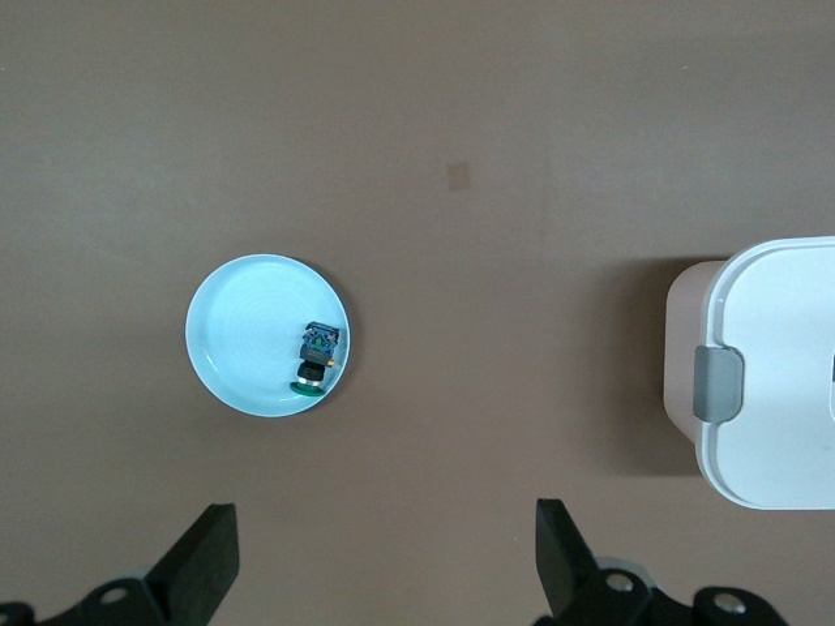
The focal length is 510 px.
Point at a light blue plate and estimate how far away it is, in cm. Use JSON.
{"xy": [251, 312], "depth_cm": 57.2}
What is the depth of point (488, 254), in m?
0.560
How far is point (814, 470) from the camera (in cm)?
43.3
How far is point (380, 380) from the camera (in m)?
0.583
